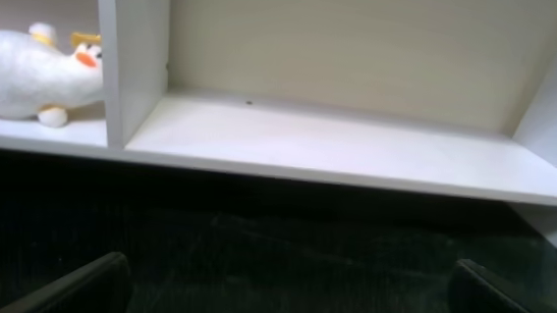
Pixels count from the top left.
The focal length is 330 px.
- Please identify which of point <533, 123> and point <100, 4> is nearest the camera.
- point <100, 4>
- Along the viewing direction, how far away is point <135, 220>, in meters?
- approx. 0.349 m
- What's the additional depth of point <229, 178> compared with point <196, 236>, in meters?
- approx. 0.102 m
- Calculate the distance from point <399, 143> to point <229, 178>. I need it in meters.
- approx. 0.224 m
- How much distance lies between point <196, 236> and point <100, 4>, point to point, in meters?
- approx. 0.220 m
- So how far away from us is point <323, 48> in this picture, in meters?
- approx. 0.471 m
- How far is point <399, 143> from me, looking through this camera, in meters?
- approx. 0.415 m
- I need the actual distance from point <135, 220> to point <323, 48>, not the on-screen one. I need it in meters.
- approx. 0.328 m
